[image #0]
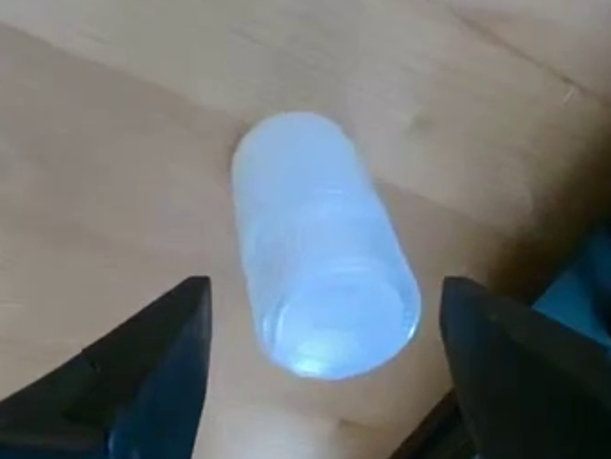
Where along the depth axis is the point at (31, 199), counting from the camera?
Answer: 0.155 m
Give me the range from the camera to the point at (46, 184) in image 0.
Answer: 0.153 m
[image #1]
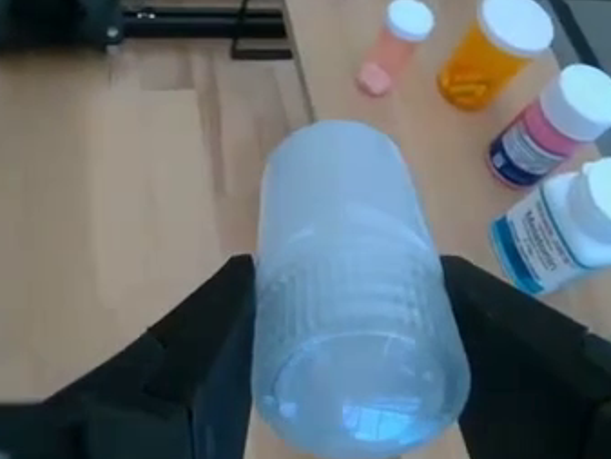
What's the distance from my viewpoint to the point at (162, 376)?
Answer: 0.066 m
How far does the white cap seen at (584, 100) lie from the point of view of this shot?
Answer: 0.302 m
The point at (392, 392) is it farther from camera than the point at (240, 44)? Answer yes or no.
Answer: no
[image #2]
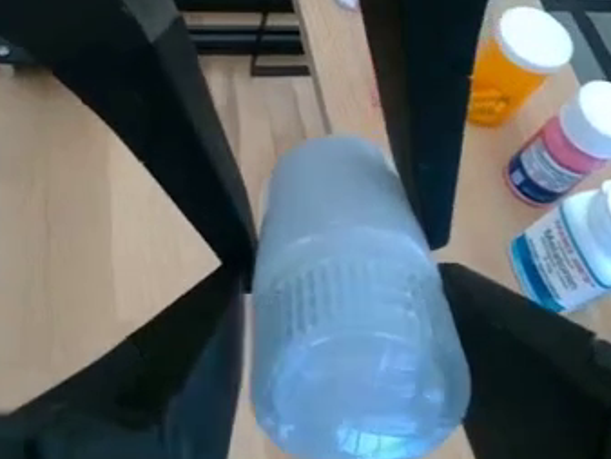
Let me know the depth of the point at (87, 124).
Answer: 0.486 m
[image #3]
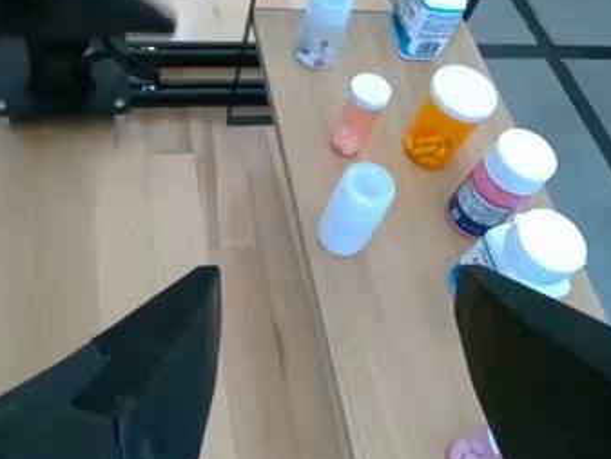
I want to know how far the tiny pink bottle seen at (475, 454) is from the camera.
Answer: 0.322 m
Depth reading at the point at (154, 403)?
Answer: 0.071 m
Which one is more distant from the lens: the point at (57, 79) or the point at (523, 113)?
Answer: the point at (523, 113)
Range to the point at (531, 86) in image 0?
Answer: 0.154 m
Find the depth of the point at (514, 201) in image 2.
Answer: 0.359 m
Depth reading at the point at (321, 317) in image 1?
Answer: 0.084 m
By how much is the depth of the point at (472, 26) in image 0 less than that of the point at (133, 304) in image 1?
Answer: 0.282 m
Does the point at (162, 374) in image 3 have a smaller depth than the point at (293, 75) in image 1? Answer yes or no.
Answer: yes
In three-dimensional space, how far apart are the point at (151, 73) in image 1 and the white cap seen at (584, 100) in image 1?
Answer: 0.359 m
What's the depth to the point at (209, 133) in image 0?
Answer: 0.150 m
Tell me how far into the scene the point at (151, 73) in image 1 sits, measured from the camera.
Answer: 0.511 m
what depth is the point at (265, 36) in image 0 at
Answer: 0.138 m
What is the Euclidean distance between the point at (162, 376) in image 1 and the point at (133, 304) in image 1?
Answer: 0.377 m
